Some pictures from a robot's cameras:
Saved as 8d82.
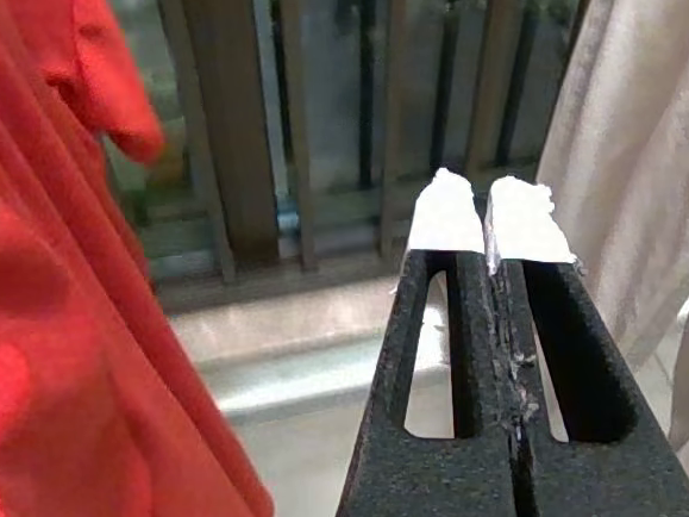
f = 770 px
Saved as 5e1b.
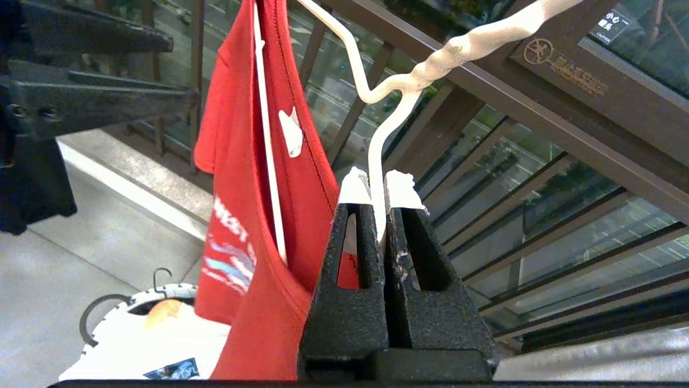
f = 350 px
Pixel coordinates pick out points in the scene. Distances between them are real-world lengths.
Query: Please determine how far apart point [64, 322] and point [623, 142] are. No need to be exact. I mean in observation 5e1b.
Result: Around 1.4 m, point to point.
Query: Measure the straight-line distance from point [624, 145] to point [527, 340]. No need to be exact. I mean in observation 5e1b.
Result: Straight line: 0.8 m.
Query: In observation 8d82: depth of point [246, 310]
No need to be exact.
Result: Point [246, 310] sits about 1.2 m away.
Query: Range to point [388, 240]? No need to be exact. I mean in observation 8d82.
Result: I'd estimate 1.2 m.
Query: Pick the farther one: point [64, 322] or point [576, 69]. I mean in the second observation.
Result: That would be point [64, 322].
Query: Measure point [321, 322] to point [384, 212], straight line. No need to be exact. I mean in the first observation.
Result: I get 0.2 m.
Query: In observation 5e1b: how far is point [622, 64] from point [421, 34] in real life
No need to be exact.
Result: ~0.3 m
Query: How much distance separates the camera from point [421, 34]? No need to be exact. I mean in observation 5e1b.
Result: 0.6 m, roughly.
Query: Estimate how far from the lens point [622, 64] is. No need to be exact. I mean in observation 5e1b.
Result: Maybe 0.5 m.
